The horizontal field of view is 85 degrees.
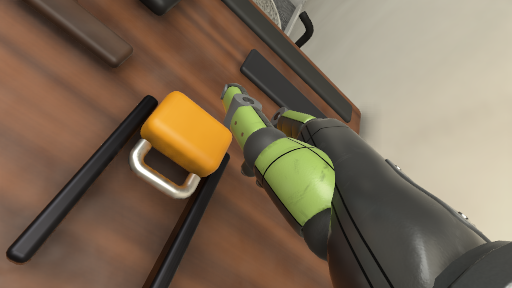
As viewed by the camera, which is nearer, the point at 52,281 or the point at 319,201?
the point at 319,201

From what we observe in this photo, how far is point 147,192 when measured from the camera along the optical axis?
262mm

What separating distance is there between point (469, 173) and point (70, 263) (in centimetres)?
43.4

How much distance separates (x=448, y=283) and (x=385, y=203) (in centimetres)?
2.4

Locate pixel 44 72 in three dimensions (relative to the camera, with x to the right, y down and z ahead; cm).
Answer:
(-18.6, -6.3, 24.6)

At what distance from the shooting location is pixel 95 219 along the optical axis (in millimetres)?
228

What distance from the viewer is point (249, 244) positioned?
0.309 metres

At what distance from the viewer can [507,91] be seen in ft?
1.249

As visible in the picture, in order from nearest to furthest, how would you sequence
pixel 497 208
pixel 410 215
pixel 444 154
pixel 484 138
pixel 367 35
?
pixel 410 215 < pixel 497 208 < pixel 484 138 < pixel 444 154 < pixel 367 35

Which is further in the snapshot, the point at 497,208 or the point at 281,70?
the point at 281,70

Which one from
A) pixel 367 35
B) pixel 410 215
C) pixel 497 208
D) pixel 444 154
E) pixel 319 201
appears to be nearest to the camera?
pixel 410 215

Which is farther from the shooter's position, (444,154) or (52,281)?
(444,154)

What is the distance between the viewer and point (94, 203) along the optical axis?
23.2 centimetres

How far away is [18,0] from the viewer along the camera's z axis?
0.255 metres

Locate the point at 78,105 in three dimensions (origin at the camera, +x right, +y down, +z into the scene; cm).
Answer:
(-16.1, -3.5, 25.3)

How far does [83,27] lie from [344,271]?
300 mm

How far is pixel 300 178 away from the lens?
0.102 m

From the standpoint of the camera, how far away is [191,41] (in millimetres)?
370

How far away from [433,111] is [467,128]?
7.5 centimetres

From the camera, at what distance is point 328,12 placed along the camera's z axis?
4.630ft

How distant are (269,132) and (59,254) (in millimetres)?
193

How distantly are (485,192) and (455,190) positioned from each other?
3.2 cm

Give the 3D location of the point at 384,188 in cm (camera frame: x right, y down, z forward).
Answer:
(3.9, 1.4, 8.6)
